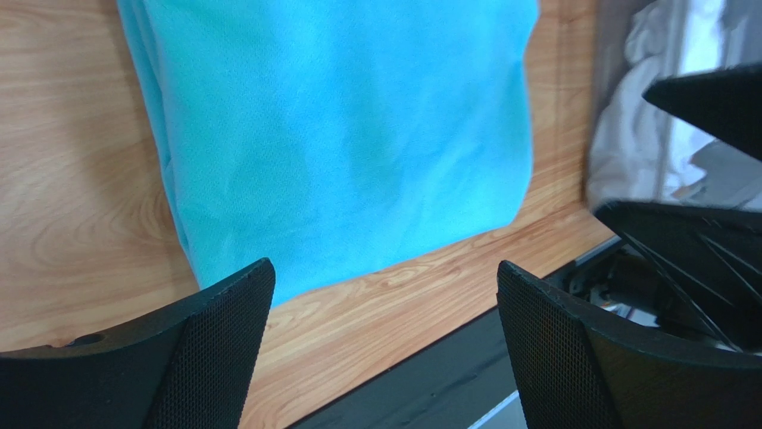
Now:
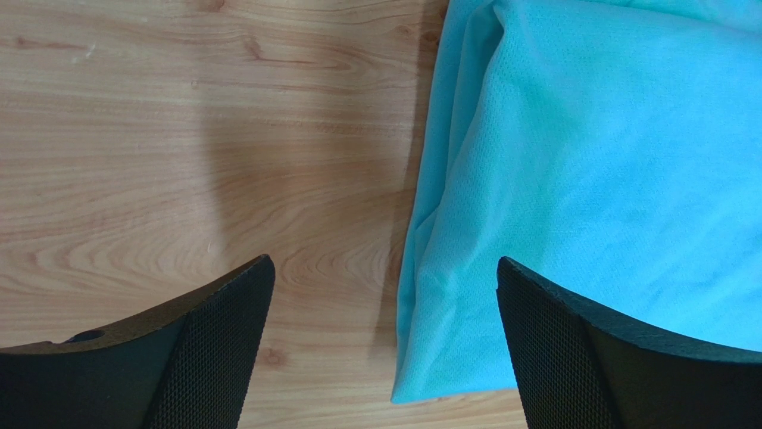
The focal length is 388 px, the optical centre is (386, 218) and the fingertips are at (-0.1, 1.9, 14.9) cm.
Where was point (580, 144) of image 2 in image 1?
[280, 56]
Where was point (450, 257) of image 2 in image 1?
[203, 185]
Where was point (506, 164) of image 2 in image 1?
[214, 85]
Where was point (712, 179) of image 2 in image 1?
[407, 67]
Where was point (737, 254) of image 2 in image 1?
[453, 123]
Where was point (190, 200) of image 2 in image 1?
out of view
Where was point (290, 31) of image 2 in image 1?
out of view
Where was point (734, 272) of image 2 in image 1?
[457, 137]
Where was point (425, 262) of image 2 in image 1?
[179, 196]
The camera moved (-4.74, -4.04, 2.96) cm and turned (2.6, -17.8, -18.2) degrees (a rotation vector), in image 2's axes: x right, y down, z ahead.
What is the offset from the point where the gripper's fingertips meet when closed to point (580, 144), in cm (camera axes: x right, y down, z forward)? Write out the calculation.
In image 1: (280, 56)
Lens distortion: small
Corrected for the turn = (280, 56) rotated by (-2.6, 17.8, 18.2) degrees = (453, 73)
Parallax in x = 453 - 580 = -127 px
Pixels from centre = 453 - 386 = 67 px
Depth = (focal length × move right - pixels from centre × move ahead) / parallax = (388 × (-4.74) - 67 × 2.96) / (-127) = (-1839.12 - 198.32) / (-127) = -2037.44 / (-127) = 16.0 cm
Right of the camera = (x - centre x) × depth / focal length = (580 - 386) × 16.0 / 388 = 8.0 cm
Down from the camera = (y - centre y) × depth / focal length = (144 - 218) × 16.0 / 388 = -3.1 cm
From the fingertips = (right, down, depth) - fingertips = (8.0, -3.1, 16.0) - (-0.1, 1.9, 14.9) = (8.1, -5.0, 1.1) cm
Between the fingers? no
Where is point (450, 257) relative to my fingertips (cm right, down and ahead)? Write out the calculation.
In image 1: (203, 185)
Lens distortion: small
Corrected for the turn = (203, 185) rotated by (-2.6, 17.8, 18.2) degrees = (349, 172)
Parallax in x = 349 - 450 = -101 px
Pixels from centre = 349 - 386 = -37 px
Depth = (focal length × move right - pixels from centre × move ahead) / parallax = (388 × (-4.74) - (-37) × 2.96) / (-101) = (-1839.12 - (-109.52)) / (-101) = -1729.6 / (-101) = 17.1 cm
Right of the camera = (x - centre x) × depth / focal length = (450 - 386) × 17.1 / 388 = 2.8 cm
Down from the camera = (y - centre y) × depth / focal length = (257 - 218) × 17.1 / 388 = 1.7 cm
From the fingertips = (right, down, depth) - fingertips = (2.8, 1.7, 17.1) - (-0.1, 1.9, 14.9) = (2.9, -0.2, 2.2) cm
Between the fingers? no
